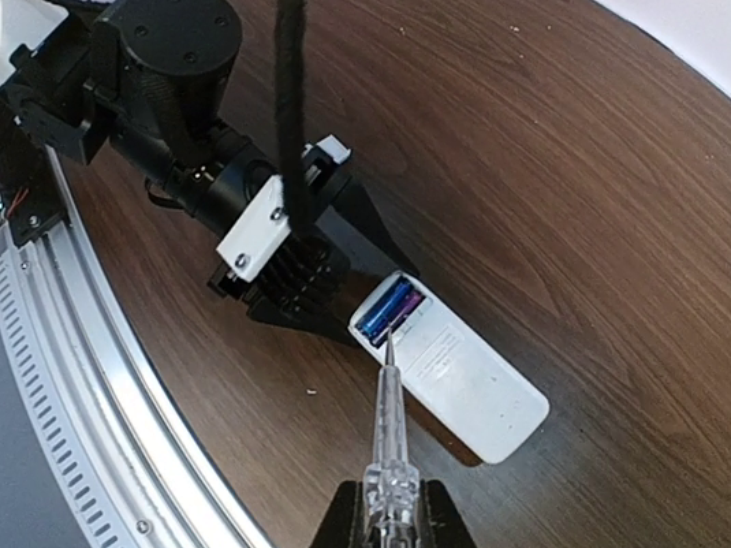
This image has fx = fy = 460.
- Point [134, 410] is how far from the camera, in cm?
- ~32.2 cm
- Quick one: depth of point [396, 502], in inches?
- ~3.2 in
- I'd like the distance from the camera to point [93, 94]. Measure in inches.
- ~8.1 in
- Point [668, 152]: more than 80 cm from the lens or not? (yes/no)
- no
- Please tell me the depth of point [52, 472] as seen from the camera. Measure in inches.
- ~11.7 in
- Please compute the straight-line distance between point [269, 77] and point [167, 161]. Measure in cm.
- ~27.2 cm
